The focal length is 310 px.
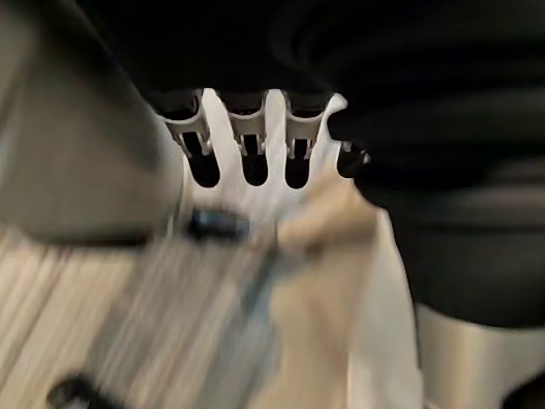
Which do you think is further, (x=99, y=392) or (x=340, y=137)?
(x=99, y=392)

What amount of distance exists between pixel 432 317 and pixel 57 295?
684 mm

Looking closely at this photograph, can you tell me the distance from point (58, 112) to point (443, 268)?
0.179 metres

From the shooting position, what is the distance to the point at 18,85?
135mm

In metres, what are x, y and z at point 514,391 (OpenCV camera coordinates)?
(0.052, 0.040, 0.064)

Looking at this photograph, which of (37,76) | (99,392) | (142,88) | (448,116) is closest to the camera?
(448,116)

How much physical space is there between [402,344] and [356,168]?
97 millimetres

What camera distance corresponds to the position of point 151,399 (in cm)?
56.1

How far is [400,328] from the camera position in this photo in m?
0.166

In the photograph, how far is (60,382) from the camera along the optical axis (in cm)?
54.8

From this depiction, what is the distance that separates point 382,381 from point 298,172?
12.7 cm

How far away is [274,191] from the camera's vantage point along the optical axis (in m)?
0.615

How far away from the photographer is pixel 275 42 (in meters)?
0.069

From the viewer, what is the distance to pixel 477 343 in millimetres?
63

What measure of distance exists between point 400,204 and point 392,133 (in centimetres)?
1.5

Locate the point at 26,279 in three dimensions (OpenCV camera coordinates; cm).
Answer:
(-45.3, 13.8, 58.6)

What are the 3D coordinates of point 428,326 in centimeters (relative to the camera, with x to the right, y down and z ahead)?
(3.5, 2.8, 6.9)

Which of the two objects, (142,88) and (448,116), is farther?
(142,88)

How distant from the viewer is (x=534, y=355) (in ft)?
0.200

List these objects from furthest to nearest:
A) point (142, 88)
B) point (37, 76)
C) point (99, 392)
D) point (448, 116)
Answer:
point (99, 392)
point (37, 76)
point (142, 88)
point (448, 116)

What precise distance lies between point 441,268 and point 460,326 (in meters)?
0.013

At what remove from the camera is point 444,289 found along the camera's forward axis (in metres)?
0.065
